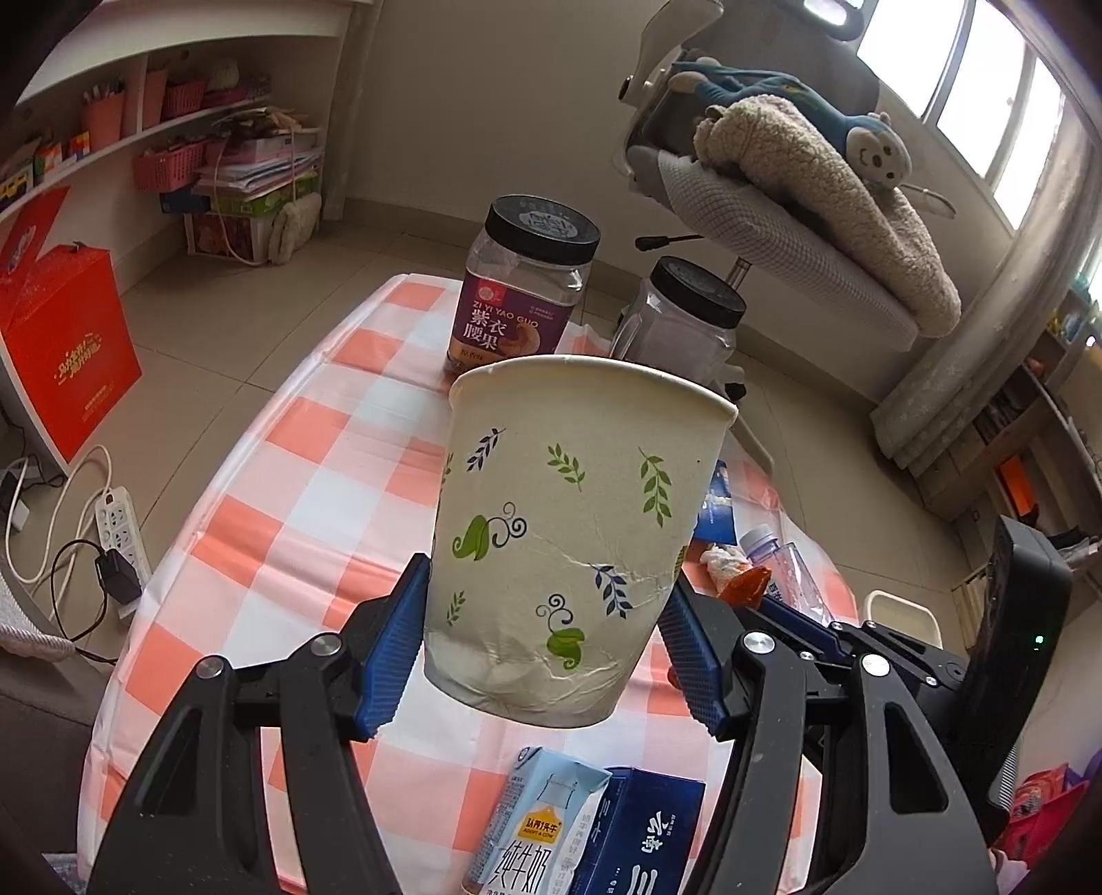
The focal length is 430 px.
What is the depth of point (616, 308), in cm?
116.1
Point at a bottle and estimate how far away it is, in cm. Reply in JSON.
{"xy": [793, 585], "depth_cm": 29.4}
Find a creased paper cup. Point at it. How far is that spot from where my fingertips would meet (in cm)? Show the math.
Where the fingertips would meet: at (541, 566), depth ≈ 13.1 cm
Creased paper cup: at (579, 467), depth ≈ 8.7 cm
Forward = object depth − fingertip depth = 8.7 − 13.1 = -4.4 cm
Right of the fingertips ≈ 0.8 cm
Down from the fingertips ≈ -3.2 cm
Straight-line distance = √(forward² + right² + down²) = √((-4.4)² + 0.8² + (-3.2)²) = 5.5 cm
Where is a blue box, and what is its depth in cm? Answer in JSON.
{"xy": [645, 806], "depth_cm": 17.2}
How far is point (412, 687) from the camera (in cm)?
21.9
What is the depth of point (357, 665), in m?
0.071
